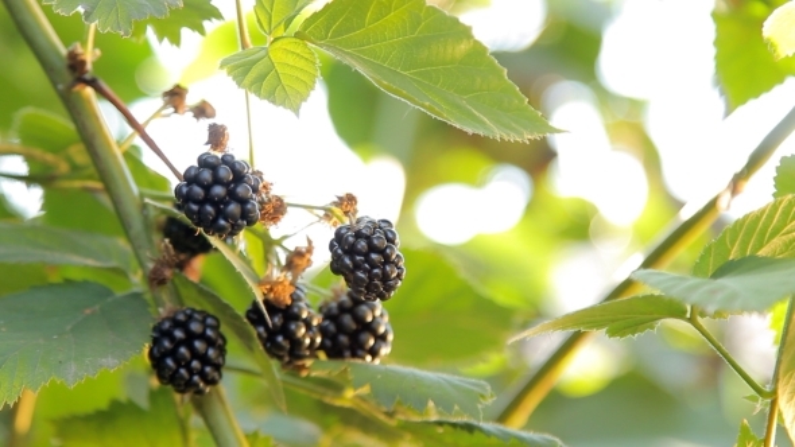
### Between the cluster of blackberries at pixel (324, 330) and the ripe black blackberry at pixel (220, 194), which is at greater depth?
The cluster of blackberries

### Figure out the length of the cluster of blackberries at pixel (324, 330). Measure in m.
Around 0.04m

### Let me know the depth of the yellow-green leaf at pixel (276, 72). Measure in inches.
Around 15in

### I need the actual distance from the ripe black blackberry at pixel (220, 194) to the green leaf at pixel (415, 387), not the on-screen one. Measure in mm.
Around 85mm

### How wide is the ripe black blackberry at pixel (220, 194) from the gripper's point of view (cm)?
Around 2cm

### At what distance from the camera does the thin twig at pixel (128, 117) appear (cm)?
Around 40cm

